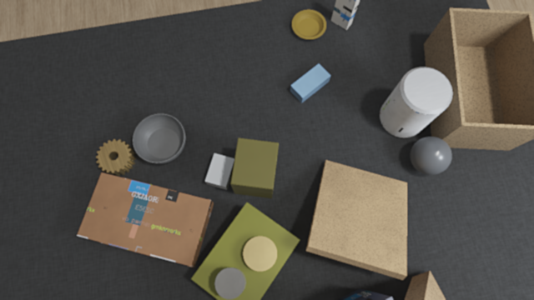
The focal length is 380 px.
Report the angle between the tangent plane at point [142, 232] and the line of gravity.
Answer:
90 degrees
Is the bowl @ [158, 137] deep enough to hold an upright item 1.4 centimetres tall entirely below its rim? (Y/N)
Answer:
Y
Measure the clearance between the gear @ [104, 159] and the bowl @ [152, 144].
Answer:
0.8 centimetres
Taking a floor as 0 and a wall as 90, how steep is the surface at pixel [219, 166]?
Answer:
0 degrees
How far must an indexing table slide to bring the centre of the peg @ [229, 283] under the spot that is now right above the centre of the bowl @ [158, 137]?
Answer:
24.6 centimetres
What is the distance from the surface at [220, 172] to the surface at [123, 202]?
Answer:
15.0 centimetres
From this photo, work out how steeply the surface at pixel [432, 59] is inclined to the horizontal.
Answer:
90 degrees
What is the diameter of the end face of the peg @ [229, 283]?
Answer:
3.8 centimetres
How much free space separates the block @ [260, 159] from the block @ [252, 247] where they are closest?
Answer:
1.8 centimetres
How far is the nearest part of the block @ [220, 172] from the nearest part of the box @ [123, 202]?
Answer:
2.6 centimetres
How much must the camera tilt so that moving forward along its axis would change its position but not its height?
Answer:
73 degrees
